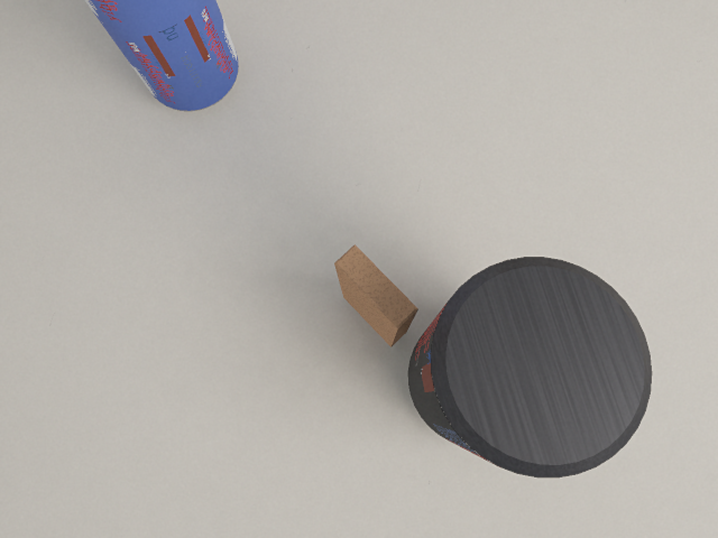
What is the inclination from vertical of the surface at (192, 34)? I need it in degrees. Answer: 0 degrees
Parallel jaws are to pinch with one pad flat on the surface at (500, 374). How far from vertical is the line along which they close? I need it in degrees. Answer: 0 degrees
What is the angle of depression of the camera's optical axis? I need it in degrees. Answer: 77 degrees
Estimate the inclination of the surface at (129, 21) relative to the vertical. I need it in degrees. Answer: 0 degrees
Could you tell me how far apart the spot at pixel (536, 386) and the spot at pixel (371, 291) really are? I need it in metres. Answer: 0.074 m
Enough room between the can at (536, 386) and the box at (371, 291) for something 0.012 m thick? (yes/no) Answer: No
